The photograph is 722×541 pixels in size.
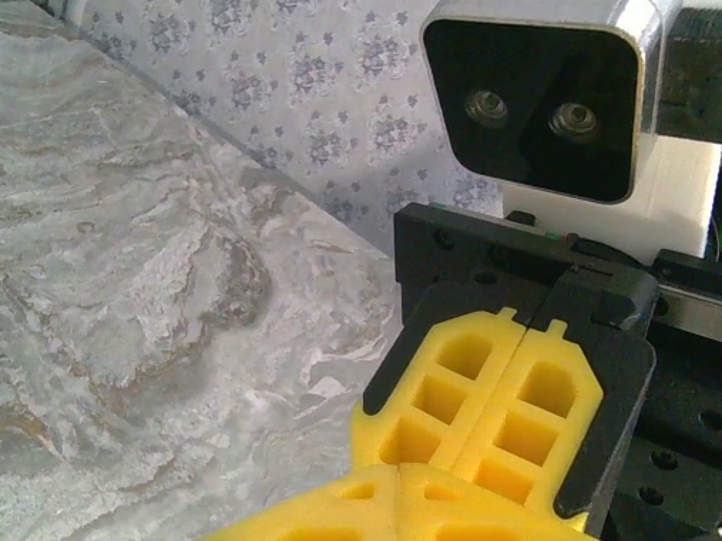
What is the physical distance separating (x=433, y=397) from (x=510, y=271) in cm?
4.0

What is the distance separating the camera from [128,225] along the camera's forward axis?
18.93 inches

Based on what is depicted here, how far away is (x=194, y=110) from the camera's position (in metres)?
0.676

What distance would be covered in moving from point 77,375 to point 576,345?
0.354 meters

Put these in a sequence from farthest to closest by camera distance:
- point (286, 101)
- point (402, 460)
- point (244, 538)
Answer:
point (286, 101)
point (402, 460)
point (244, 538)

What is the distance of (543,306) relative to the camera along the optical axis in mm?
108

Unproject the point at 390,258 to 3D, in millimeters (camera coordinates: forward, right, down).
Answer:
(658, 35, -14)

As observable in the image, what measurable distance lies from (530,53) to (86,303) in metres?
0.396

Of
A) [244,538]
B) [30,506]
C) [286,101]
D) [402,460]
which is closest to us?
[244,538]

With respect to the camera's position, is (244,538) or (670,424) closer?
(244,538)

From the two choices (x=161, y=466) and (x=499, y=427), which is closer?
(x=499, y=427)

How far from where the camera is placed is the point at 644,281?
0.110 m

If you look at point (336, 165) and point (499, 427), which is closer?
point (499, 427)

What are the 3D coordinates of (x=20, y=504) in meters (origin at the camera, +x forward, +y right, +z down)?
(0.302, -0.184, 0.127)

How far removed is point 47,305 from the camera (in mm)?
391

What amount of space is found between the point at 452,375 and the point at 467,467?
0.057 ft

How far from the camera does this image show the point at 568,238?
13.2 centimetres

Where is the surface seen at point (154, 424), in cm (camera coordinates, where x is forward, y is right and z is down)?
(37.3, -13.8, 10.3)

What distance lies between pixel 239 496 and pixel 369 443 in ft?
1.030

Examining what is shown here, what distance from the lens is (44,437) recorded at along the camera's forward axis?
1.085 feet

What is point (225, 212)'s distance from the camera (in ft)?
1.836

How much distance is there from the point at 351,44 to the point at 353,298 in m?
0.262

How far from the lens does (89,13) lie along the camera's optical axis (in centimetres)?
65.9
